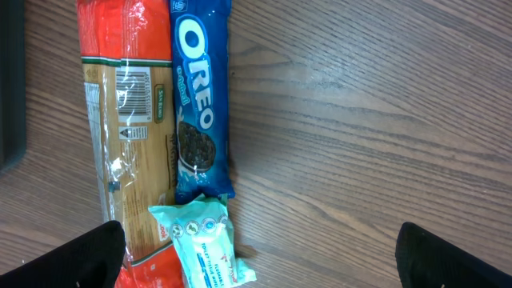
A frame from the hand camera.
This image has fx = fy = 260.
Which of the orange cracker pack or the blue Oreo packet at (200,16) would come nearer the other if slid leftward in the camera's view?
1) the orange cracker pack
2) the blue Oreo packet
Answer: 2)
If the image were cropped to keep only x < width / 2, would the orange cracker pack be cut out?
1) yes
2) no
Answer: 2)
